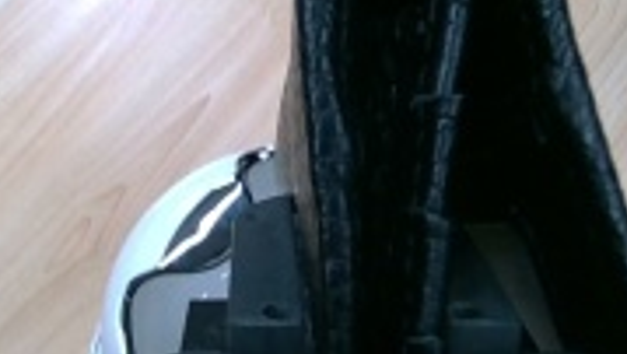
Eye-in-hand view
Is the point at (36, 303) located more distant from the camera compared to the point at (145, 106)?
Nope
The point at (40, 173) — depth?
Roughly 41.1 centimeters
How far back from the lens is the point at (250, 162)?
Roughly 27.6 centimeters
